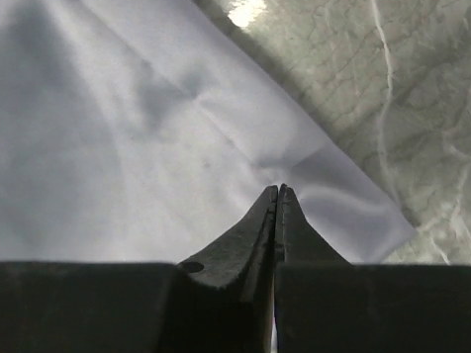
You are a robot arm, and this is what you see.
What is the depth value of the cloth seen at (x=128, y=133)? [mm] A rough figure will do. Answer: 163 mm
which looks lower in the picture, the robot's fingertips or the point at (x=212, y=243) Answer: the point at (x=212, y=243)
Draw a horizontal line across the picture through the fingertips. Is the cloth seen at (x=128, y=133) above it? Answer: yes
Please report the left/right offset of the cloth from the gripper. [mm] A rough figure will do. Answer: left 65 mm
